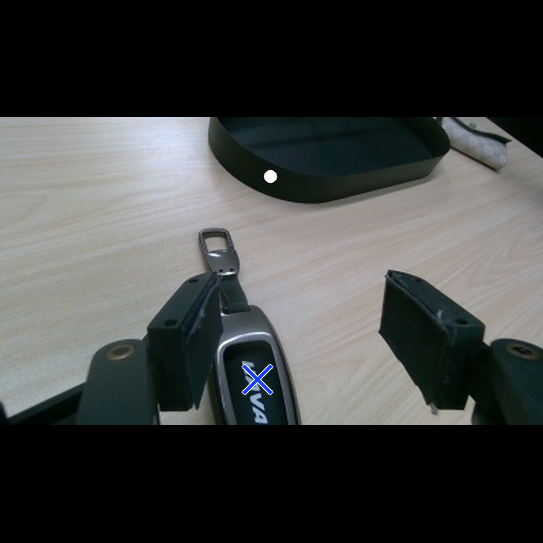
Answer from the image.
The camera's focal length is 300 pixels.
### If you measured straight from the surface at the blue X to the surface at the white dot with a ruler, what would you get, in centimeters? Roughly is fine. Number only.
15

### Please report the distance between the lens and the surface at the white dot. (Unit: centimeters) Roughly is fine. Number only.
23

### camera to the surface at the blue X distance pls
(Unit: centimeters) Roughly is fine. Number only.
14

